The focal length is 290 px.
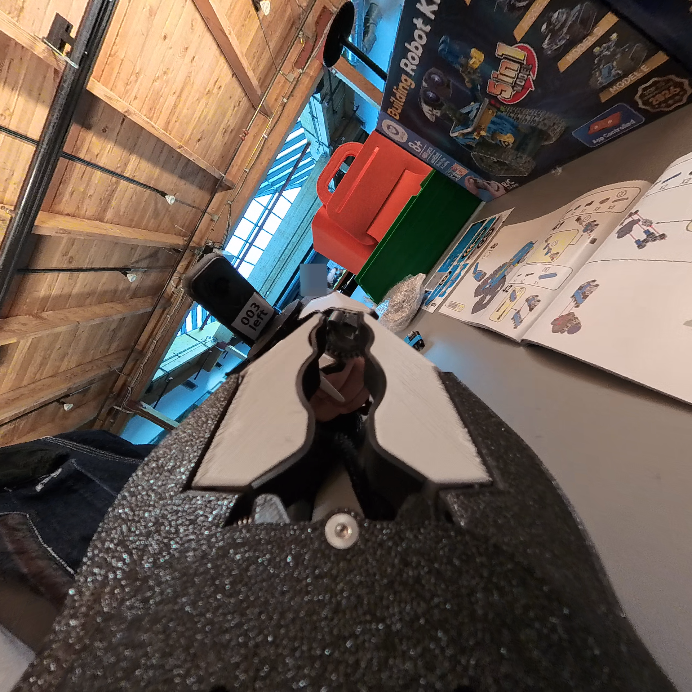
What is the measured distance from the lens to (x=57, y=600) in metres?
0.22

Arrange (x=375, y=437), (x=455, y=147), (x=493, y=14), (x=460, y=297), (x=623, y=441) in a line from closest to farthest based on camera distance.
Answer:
(x=375, y=437) < (x=623, y=441) < (x=493, y=14) < (x=460, y=297) < (x=455, y=147)

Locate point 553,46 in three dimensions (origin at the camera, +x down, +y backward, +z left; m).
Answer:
(-0.225, -0.218, -0.155)

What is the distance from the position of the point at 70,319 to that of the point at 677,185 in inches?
197.83

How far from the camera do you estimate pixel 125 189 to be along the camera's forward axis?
134.97 inches

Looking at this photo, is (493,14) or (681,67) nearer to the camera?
(681,67)

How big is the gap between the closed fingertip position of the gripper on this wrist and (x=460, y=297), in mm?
246

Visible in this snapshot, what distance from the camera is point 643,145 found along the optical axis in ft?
0.73

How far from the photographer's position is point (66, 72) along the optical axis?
1.89 m

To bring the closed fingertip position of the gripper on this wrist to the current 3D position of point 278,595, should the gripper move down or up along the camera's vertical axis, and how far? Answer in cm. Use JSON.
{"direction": "down", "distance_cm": 5.3}

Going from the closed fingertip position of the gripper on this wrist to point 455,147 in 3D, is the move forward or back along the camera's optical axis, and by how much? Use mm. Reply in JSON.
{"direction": "forward", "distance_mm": 246}

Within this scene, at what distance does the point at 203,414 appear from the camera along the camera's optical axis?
3.14 inches

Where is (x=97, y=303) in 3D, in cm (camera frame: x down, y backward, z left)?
(-60.7, -416.2, 356.8)

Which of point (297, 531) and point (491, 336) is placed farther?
point (491, 336)

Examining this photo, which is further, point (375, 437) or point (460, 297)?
point (460, 297)

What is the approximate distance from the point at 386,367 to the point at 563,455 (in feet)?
0.36

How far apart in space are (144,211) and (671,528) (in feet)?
16.69

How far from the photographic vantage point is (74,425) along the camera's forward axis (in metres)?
4.99

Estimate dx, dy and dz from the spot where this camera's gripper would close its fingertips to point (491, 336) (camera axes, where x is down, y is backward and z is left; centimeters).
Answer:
(0.7, -9.9, -12.7)

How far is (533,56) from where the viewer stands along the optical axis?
0.759ft

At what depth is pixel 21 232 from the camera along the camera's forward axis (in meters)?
2.24

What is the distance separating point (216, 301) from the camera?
25.6 cm

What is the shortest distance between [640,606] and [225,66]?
5.27m

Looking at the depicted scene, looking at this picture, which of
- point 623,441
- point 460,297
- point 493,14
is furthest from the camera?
point 460,297

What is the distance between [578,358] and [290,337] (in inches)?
5.76

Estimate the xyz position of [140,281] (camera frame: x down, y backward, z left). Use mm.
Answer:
(-1036, -4676, 3317)

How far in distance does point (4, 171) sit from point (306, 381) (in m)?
3.74
